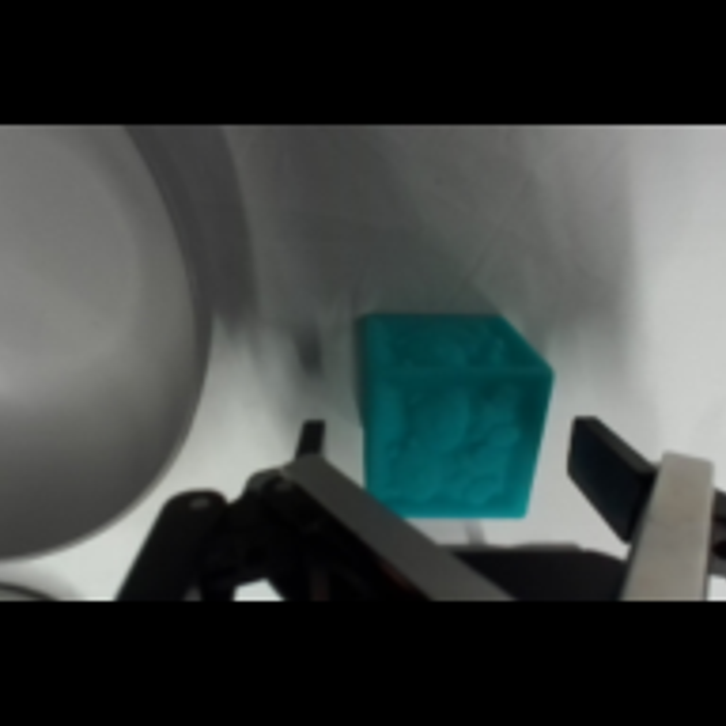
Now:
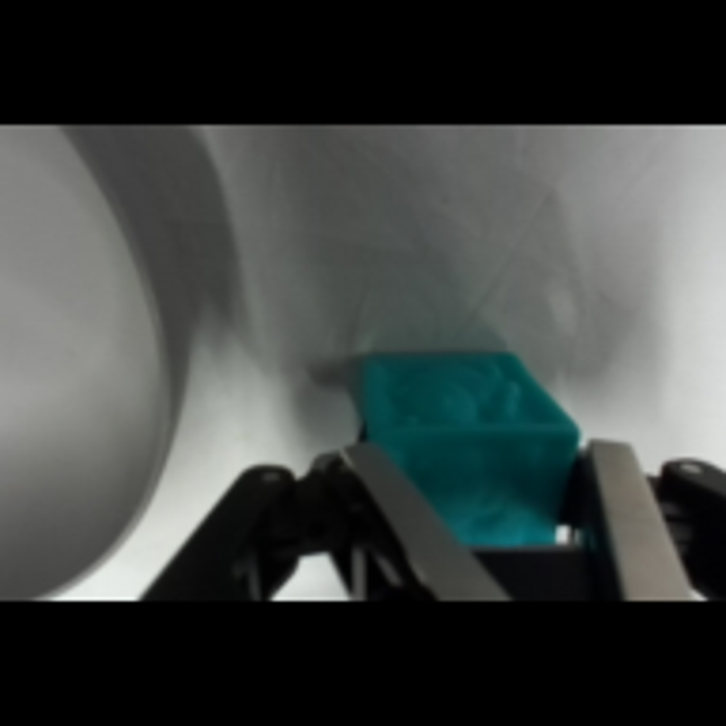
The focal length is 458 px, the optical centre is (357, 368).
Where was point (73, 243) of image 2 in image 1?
[104, 223]
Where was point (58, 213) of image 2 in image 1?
[91, 195]
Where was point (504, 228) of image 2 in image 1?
[490, 207]
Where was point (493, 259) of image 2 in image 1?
[480, 234]
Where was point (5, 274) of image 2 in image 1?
[42, 251]
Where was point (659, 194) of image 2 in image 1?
[626, 176]
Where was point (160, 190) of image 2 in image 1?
[183, 174]
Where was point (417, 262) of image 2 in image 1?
[413, 238]
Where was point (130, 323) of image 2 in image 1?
[155, 295]
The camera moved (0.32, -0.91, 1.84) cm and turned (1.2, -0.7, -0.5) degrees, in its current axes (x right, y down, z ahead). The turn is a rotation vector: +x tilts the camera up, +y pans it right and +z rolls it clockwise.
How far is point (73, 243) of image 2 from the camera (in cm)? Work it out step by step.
In image 1: (104, 223)
Lens distortion: small
With the camera's turn undone = (104, 223) rotated by (-1.2, 0.7, 0.5) degrees = (114, 232)
Disparity in x = 114 − 73 = 41 px
Pixels from centre = 114 − 357 = -243 px
Depth = (focal length × move right − pixels from centre × move ahead) / disparity = (458 × 0.32 − (-243) × 1.84) / 41 = (146.56 − (-447.12)) / 41 = 593.68 / 41 = 14.5 cm
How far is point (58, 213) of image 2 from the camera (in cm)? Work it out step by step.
In image 1: (91, 195)
Lens distortion: small
With the camera's turn undone = (91, 195) rotated by (-1.2, 0.7, 0.5) degrees = (102, 205)
Disparity in x = 102 − 58 = 44 px
Pixels from centre = 102 − 357 = -255 px
Depth = (focal length × move right − pixels from centre × move ahead) / disparity = (458 × 0.32 − (-255) × 1.84) / 44 = (146.56 − (-469.2)) / 44 = 615.76 / 44 = 14.0 cm
